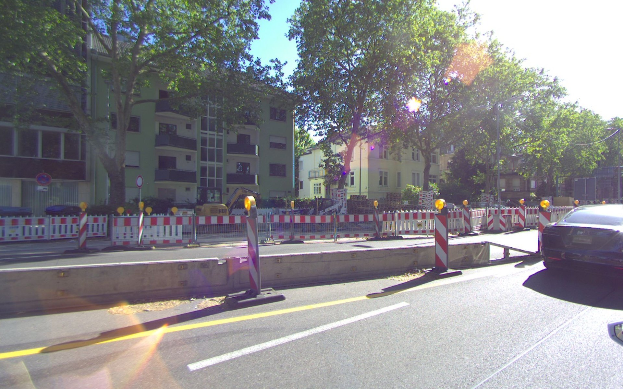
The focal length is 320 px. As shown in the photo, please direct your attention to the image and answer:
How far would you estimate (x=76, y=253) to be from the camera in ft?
29.4

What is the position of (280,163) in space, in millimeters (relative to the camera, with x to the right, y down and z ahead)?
(-3788, -3672, 36187)

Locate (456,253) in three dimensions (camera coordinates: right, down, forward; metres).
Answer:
(3.22, 1.22, 7.22)

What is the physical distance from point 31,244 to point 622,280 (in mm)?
16794

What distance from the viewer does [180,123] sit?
94.4 ft

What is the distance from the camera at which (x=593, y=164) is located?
52189 millimetres

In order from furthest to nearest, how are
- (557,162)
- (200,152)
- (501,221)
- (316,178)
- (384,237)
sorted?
(557,162) → (316,178) → (200,152) → (501,221) → (384,237)

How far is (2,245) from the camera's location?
38.1ft

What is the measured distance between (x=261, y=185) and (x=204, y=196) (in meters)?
13.9

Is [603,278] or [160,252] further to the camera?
[160,252]

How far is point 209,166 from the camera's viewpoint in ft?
101

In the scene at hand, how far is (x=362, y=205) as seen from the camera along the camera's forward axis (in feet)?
87.5

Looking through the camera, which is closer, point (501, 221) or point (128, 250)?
point (128, 250)

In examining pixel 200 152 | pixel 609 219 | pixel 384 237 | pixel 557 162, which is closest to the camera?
pixel 609 219

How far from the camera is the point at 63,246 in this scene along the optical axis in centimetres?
1085

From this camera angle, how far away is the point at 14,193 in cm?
2135

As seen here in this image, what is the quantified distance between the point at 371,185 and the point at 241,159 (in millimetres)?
18164

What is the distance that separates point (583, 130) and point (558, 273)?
6228 centimetres

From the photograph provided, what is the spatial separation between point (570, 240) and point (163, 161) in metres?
32.7

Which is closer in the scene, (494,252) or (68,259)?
(68,259)

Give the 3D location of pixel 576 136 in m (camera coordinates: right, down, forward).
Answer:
(46.71, -10.32, 56.90)

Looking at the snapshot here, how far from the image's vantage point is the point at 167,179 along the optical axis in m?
27.0

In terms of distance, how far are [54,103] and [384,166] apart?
116 ft
